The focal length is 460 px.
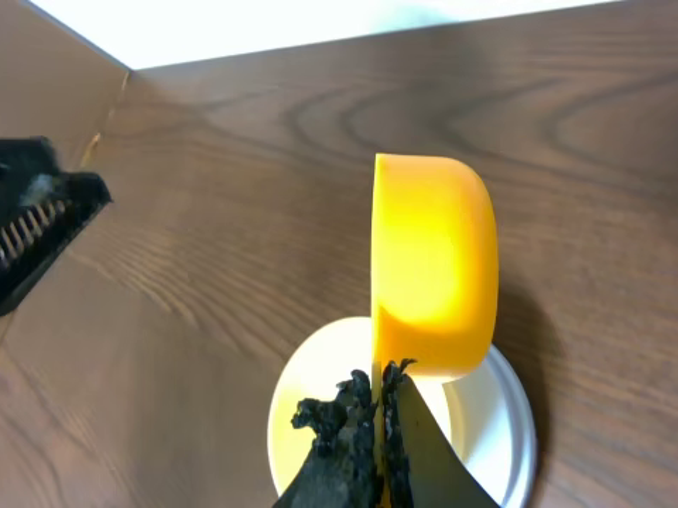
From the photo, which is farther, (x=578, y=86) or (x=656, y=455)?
(x=578, y=86)

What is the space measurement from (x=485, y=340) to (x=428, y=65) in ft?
1.195

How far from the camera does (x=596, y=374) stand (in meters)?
0.253

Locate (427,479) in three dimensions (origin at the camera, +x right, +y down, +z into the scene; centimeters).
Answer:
(1.2, 3.0, 6.0)

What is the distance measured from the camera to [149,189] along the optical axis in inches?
26.36

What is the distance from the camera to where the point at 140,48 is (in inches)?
30.52

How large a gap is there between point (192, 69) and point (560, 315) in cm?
65.9

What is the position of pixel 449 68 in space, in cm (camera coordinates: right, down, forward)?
(9.8, -16.4, 39.7)

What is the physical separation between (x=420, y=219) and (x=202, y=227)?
481mm

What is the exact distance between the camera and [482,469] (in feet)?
0.784

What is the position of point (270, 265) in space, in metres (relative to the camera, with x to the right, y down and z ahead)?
(-0.067, 0.012, 0.457)

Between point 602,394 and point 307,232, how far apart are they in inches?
10.99

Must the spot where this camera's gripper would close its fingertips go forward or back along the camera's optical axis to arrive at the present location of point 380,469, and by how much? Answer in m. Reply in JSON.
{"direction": "back", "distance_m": 0.028}

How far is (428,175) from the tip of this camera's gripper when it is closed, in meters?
0.061

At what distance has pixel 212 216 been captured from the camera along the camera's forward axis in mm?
548

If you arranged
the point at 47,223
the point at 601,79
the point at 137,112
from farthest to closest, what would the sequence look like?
the point at 137,112 > the point at 601,79 > the point at 47,223

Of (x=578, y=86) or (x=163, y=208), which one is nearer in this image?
(x=578, y=86)

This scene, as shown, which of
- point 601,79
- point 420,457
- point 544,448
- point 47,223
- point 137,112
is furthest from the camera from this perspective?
point 137,112

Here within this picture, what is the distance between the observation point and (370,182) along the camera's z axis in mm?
410

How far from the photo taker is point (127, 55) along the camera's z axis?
824 millimetres

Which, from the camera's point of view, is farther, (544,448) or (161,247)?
(161,247)

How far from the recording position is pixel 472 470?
241mm

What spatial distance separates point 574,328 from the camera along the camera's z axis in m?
0.269

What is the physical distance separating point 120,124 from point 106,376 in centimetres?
46.0

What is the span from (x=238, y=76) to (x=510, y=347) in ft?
1.687

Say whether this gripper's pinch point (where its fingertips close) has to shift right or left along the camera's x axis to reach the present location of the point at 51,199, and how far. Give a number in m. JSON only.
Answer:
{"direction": "left", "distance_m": 0.133}

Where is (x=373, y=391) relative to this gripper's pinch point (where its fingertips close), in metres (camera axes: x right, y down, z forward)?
(0.003, -0.004, 0.006)
